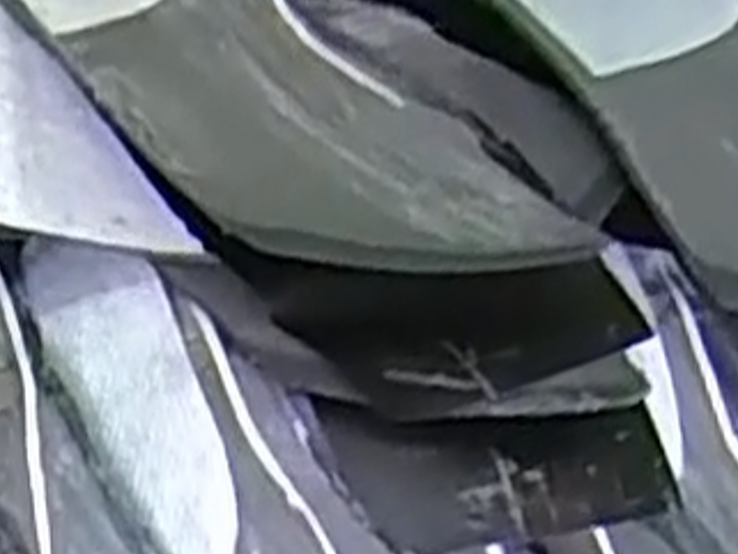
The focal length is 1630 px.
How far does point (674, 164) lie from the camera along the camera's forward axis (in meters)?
0.336

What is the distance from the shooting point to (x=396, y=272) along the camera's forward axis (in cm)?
29.6

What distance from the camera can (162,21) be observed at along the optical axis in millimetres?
321

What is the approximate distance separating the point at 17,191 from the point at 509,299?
9.1cm

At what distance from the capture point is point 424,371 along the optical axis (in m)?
0.298

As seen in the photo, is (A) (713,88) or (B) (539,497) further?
(A) (713,88)

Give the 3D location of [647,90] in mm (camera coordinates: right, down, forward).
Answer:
(55, -37, 346)

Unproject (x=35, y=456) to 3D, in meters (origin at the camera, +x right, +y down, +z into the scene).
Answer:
(-0.058, 0.032, 0.282)

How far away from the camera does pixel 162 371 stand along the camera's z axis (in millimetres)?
296

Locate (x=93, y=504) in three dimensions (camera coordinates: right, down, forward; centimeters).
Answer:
(-4.8, 4.0, 28.3)

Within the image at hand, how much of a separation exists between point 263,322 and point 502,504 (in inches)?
2.09

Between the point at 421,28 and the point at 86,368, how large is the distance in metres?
0.116

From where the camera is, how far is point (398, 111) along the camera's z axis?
0.338 metres

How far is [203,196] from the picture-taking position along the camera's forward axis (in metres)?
0.287

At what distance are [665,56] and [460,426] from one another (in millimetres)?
103

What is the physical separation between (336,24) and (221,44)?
4.3 centimetres

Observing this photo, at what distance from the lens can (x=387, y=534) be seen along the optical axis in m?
0.288

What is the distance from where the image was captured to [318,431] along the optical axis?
288 mm

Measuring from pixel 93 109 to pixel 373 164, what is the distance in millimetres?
55

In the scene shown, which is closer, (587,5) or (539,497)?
(539,497)
